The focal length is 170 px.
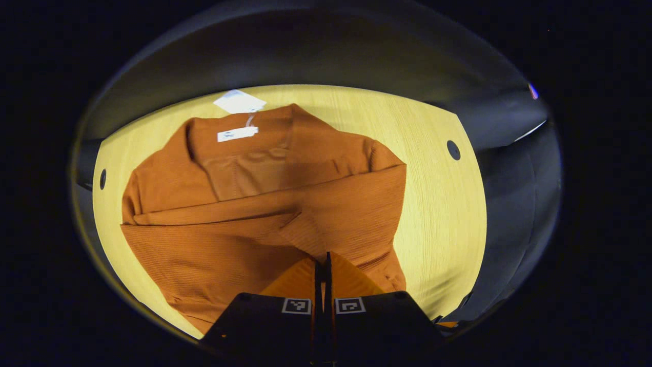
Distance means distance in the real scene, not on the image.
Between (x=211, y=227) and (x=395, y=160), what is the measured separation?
27.0 cm

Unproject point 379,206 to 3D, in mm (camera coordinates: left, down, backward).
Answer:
(-70, 34, -205)

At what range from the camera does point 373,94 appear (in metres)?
0.267

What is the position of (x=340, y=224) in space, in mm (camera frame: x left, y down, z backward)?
(-17, 54, -186)

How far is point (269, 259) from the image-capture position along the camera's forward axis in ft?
0.500

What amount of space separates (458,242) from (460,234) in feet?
0.063

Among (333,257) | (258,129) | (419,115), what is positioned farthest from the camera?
(419,115)

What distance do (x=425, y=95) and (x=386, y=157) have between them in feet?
0.735

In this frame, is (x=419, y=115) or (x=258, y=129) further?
(x=419, y=115)

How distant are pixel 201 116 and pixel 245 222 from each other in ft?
0.639

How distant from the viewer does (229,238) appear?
0.150 meters

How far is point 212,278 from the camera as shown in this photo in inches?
4.95

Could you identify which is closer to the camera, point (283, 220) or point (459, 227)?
point (283, 220)

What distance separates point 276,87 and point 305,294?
0.298 m

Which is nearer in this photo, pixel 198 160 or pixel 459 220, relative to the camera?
pixel 198 160

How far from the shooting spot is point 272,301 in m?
0.059

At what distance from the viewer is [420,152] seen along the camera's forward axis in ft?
0.852

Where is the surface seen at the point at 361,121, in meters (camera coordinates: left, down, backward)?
(-0.057, -0.114, -0.245)

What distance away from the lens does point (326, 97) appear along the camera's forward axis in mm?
241

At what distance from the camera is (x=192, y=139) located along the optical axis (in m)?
0.163

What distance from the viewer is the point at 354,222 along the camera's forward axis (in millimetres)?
191

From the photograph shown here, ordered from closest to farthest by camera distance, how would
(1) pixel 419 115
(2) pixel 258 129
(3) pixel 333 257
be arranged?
(3) pixel 333 257 < (2) pixel 258 129 < (1) pixel 419 115

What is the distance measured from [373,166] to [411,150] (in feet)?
0.327
